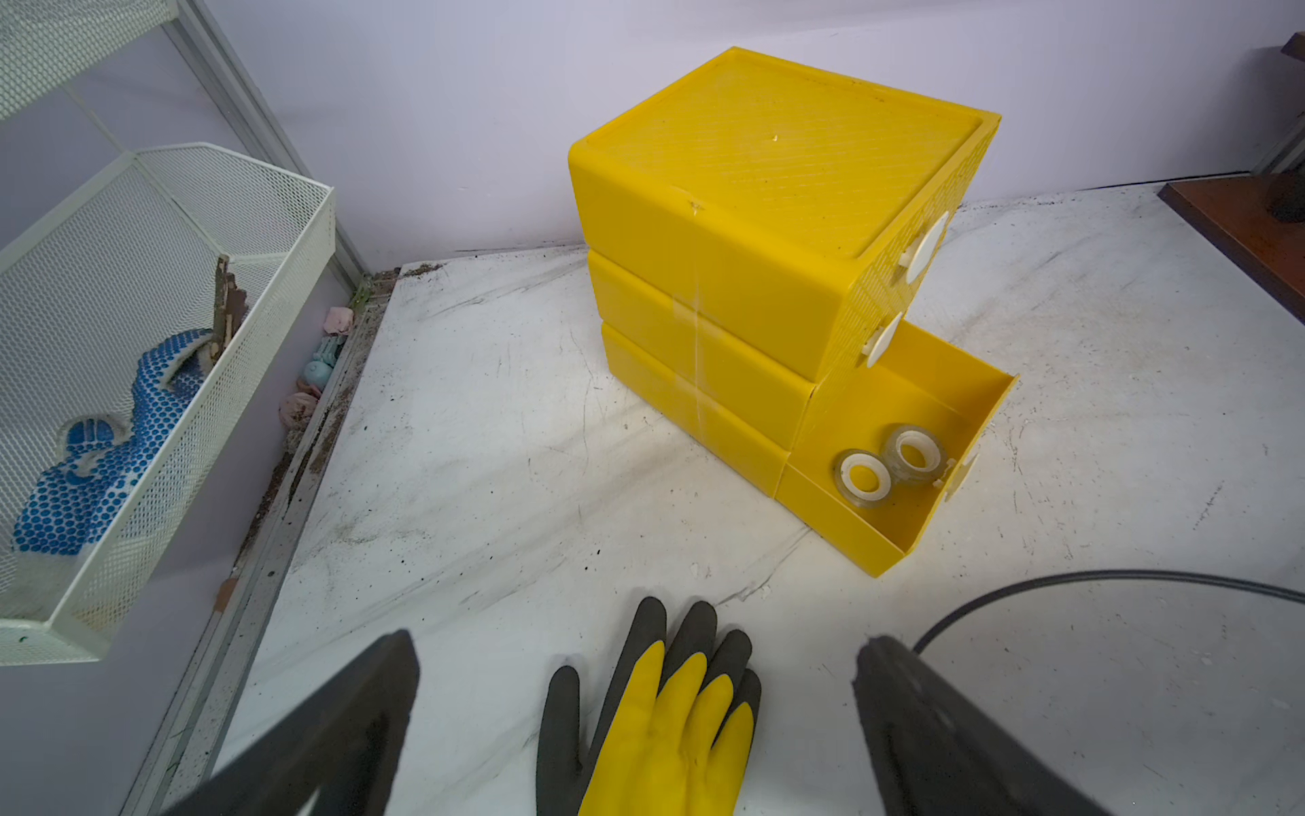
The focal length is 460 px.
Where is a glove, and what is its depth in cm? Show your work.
Pixel: (663, 763)
Edges: (544, 706), (758, 706)
Size in pixels = 758 - 544 = 214 px
True size ~ 13.9 cm
Distance = focal length * true size / size in pixels = 460 * 13.9 / 214 = 29.9 cm
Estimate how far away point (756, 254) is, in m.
0.24
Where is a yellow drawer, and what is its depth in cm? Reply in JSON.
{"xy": [763, 191], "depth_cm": 26.1}
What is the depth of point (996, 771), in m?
0.06
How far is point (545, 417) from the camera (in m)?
0.46
